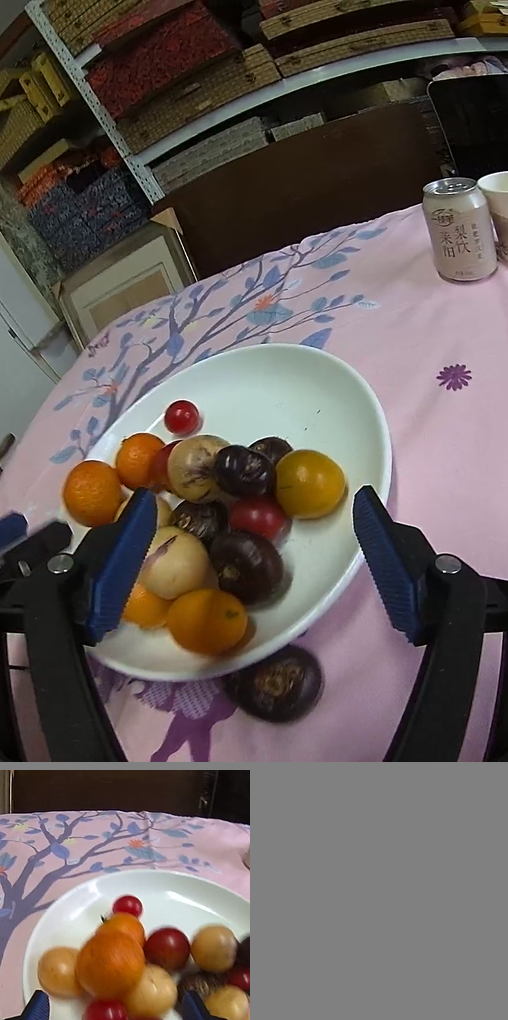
Calculate the distance from the surface at column 139, row 802 to the big orange at column 110, row 966.
A. 1619 mm
B. 645 mm
C. 1022 mm
C.

At what distance from the camera does the big orange at column 110, row 966 appear?
A. 272 mm
B. 41 mm
C. 145 mm
D. 78 mm
C.

Is it the surface at column 2, row 1015 or the surface at column 34, row 874 that's farther from the camera?
A. the surface at column 34, row 874
B. the surface at column 2, row 1015
A.

So how far away from us is the surface at column 201, row 790 in this picture?
A. 567 mm
B. 1050 mm
B.

Checking: how far is the surface at column 102, row 970 from my camera right now?
A. 72 mm
B. 145 mm
C. 36 mm
B.

